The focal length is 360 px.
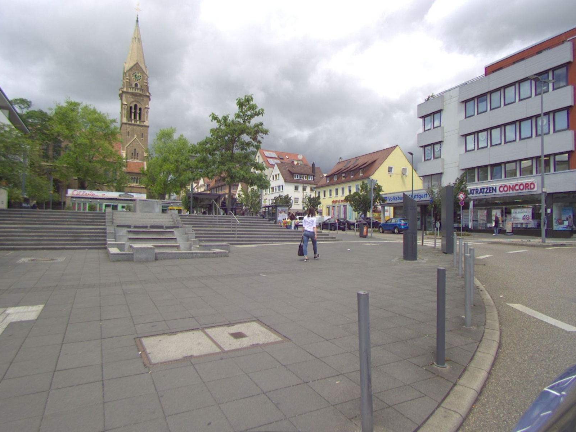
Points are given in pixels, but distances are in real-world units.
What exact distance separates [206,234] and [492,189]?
2795cm

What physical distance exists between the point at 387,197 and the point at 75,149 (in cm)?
5410

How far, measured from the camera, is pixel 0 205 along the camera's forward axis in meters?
18.8

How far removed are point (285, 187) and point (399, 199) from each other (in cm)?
3486

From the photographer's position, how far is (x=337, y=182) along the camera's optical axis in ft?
212

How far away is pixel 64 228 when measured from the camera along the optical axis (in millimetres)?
15038

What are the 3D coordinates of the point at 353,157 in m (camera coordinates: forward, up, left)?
(69.81, 10.97, -12.56)

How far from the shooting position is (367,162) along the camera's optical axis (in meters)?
61.1

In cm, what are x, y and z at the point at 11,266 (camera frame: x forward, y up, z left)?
(905, -128, 730)

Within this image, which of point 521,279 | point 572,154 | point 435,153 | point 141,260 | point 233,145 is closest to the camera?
point 521,279

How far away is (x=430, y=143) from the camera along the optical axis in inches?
1750

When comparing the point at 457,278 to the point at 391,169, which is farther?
the point at 391,169

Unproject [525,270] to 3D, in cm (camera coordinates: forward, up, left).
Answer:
(1042, -146, -663)

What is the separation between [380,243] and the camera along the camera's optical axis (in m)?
18.6

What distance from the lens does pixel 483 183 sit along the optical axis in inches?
1359

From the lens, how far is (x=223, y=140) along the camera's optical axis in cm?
2317

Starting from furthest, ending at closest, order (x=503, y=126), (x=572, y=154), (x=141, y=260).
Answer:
(x=503, y=126), (x=572, y=154), (x=141, y=260)

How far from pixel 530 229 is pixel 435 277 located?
27.6m

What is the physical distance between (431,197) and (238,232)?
23.7 m

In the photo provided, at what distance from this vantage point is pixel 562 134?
31184mm

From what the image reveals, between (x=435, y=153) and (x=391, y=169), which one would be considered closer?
(x=435, y=153)

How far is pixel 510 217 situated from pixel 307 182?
4872 cm
